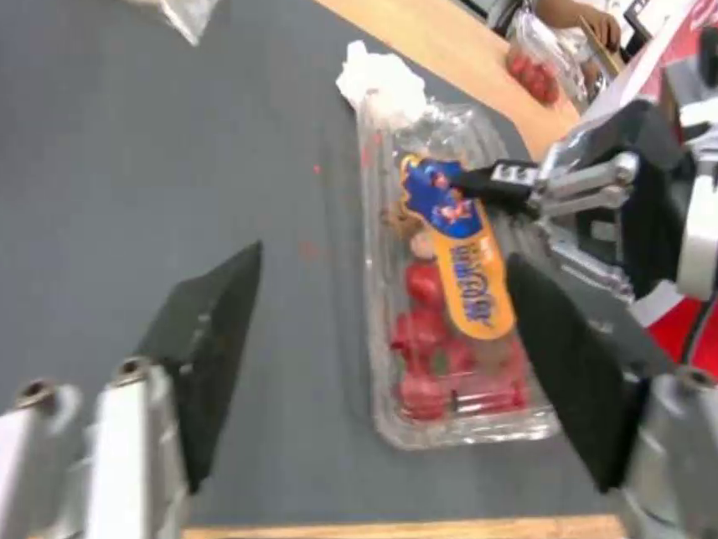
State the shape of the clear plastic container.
Rectangular with rounded corners
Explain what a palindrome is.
A palindrome is a word or phrase that reads the same forwards and backwards.
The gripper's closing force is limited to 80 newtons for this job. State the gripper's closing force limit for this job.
80 newtons
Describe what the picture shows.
Robot grippers are around a clear plastic container holding red items and an orange and blue label, on a dark grey surface with a crumpled white tissue nearby.
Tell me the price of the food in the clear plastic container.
I can't tell the price of the food from this photo.
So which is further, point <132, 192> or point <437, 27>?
That would be point <437, 27>.
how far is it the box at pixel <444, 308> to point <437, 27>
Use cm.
My estimate is 49.1 centimeters.
